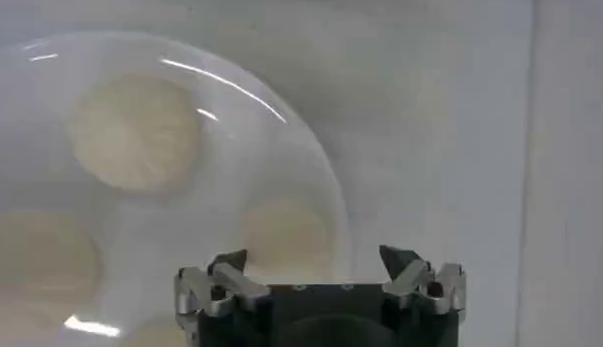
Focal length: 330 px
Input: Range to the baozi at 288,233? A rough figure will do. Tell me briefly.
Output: About 0.27 m from the camera.
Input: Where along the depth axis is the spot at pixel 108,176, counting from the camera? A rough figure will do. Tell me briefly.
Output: 0.23 m from the camera.
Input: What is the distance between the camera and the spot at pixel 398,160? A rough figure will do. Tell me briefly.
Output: Around 0.32 m.
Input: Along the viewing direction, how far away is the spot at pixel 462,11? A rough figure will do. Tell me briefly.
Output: Approximately 0.36 m.
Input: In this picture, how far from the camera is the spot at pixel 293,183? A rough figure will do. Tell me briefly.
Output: It's 0.27 m away.
